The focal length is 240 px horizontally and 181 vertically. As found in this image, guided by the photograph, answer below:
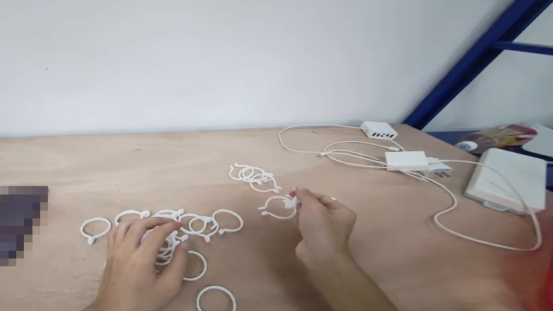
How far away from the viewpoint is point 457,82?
794mm

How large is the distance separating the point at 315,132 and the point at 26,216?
2.260 ft

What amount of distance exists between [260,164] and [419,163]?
28.1 centimetres

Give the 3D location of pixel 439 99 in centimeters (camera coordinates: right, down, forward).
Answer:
(36.7, -18.7, 82.9)

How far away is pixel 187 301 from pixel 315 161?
1.375 ft

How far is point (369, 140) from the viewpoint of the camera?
2.368ft

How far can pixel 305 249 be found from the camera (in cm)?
30.7

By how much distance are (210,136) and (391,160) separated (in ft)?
1.206

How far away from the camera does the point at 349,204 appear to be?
480 mm

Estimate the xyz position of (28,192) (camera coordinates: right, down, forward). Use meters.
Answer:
(-0.384, 0.083, 0.269)

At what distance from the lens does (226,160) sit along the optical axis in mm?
516

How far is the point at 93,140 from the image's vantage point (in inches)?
19.09

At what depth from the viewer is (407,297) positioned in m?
0.360

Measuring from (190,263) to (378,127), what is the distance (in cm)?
63.5

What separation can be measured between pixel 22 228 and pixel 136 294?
0.272 m

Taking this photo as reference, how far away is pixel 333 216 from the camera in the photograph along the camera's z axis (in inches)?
12.85

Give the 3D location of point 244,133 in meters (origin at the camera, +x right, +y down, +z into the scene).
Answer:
(-0.080, -0.077, 0.646)

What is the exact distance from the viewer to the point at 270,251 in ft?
1.153
